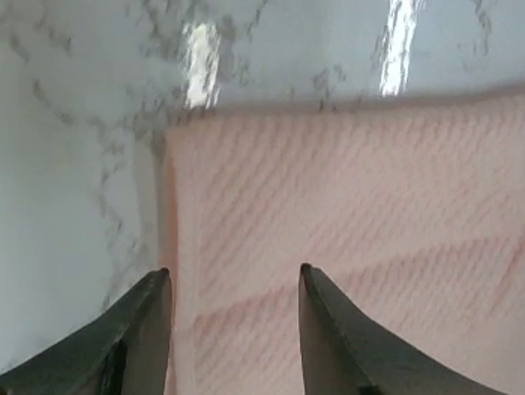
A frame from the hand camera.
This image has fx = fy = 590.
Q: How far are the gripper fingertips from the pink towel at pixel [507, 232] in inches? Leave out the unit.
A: 6.6
